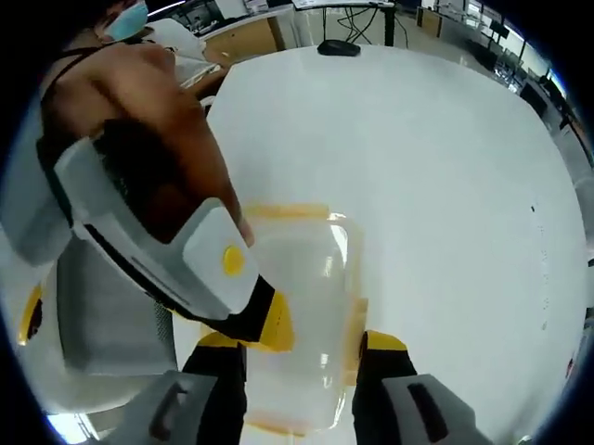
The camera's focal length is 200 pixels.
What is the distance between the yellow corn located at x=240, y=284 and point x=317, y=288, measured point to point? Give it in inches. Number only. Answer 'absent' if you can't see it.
absent
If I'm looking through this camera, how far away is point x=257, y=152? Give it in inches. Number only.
9.8
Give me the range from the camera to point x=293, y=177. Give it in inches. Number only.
8.9
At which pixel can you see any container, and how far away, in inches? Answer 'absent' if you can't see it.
x=306, y=305, 7.4 inches
